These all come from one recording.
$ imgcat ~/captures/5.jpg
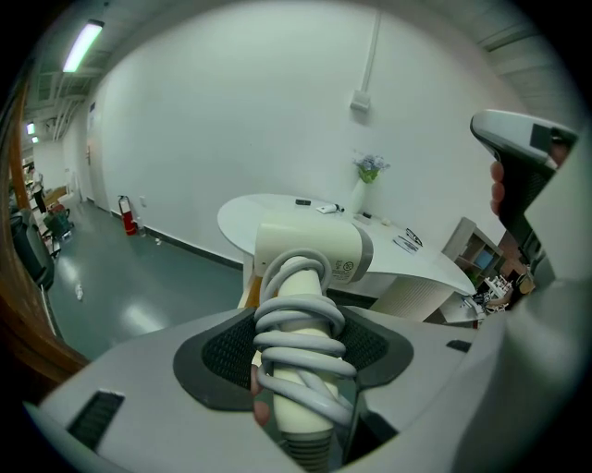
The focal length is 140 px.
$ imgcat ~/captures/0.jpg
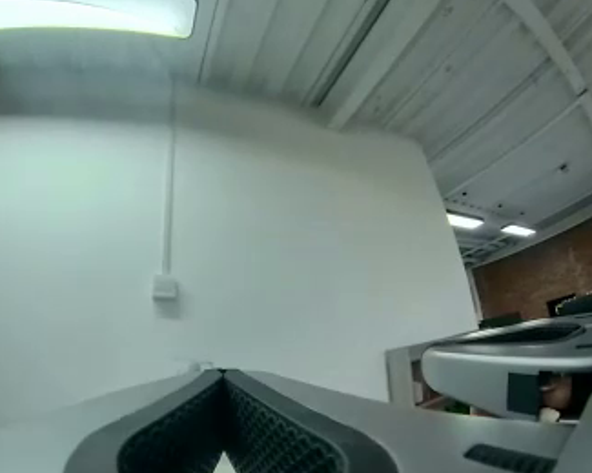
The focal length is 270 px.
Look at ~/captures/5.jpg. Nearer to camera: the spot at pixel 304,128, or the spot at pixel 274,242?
spot at pixel 274,242

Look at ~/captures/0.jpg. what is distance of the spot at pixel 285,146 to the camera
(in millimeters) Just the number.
1540

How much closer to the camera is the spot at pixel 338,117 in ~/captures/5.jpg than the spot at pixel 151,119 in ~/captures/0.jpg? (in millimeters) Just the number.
647

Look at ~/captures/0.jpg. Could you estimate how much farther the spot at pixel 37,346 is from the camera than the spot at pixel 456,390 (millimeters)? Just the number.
494

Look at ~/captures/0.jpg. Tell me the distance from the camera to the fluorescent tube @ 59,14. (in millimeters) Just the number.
597

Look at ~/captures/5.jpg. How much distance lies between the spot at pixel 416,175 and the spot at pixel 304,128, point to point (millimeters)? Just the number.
689

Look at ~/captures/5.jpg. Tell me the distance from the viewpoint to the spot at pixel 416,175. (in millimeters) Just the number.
626

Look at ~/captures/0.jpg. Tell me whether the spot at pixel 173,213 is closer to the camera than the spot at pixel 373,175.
yes

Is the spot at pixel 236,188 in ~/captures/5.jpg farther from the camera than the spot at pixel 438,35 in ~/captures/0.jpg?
no

